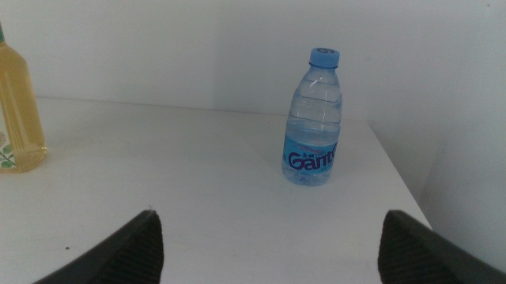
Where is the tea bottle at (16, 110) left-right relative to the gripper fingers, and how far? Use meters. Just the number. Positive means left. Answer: 0.267
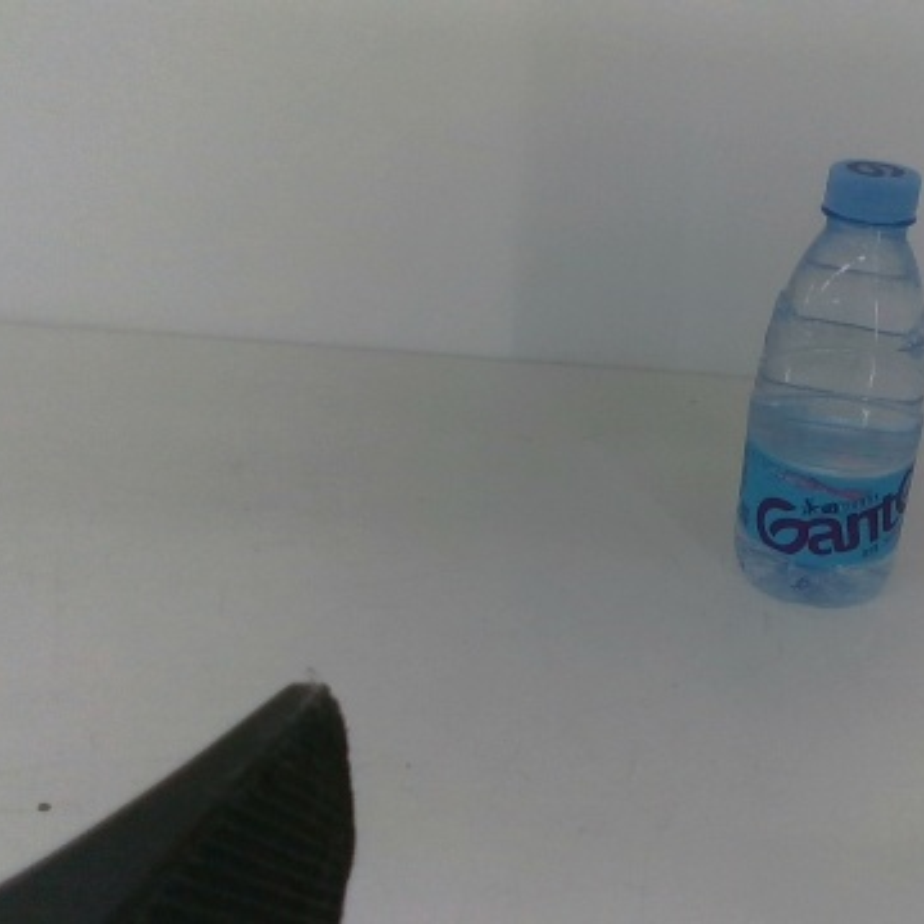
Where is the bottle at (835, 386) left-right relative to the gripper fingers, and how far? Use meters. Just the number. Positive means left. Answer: -0.061
